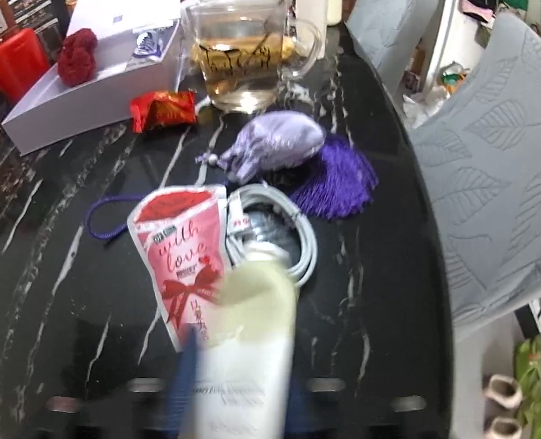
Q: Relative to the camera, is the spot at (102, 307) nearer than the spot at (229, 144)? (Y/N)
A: Y
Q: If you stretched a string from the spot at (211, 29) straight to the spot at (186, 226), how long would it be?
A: approx 16.1 cm
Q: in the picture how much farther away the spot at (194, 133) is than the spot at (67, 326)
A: 10.6 cm, approximately.
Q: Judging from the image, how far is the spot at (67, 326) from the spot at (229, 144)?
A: About 18.8 cm.
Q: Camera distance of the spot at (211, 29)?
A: It's 18.2 cm away.
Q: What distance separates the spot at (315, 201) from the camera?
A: The camera is 18.8 cm from the spot at (315, 201).
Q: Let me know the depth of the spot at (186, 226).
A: 16.4 cm.
